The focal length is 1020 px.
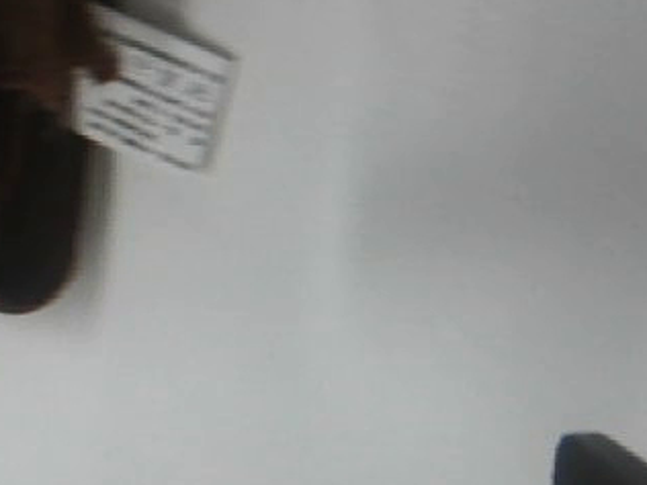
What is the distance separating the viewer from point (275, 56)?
18.5cm

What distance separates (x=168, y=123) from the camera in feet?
0.637

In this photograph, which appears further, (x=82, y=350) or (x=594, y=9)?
(x=82, y=350)

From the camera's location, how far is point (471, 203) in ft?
0.593

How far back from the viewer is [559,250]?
0.177m

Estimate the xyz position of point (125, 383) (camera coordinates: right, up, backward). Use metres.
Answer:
(-0.044, -0.031, -0.223)

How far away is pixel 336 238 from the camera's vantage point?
0.193 meters

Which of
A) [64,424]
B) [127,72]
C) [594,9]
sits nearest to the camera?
[594,9]

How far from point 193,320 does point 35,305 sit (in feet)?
0.110

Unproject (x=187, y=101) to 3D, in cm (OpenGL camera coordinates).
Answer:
(-2.6, 2.7, -19.1)

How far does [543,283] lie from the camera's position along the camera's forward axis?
180 mm

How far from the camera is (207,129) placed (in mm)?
192

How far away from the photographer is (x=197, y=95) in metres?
0.190

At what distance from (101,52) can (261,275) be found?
0.173 ft

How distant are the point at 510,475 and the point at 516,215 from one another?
50 millimetres

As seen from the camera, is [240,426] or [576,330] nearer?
[576,330]

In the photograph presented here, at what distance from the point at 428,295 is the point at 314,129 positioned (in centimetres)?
3.7

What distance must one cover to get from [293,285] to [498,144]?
0.049 metres

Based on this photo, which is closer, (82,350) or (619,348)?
(619,348)

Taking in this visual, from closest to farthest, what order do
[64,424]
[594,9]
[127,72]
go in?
[594,9] < [127,72] < [64,424]

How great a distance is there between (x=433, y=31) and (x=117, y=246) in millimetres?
81

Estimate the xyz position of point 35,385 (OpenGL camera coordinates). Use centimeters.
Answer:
(-6.7, -3.3, -23.4)

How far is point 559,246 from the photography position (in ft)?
0.581
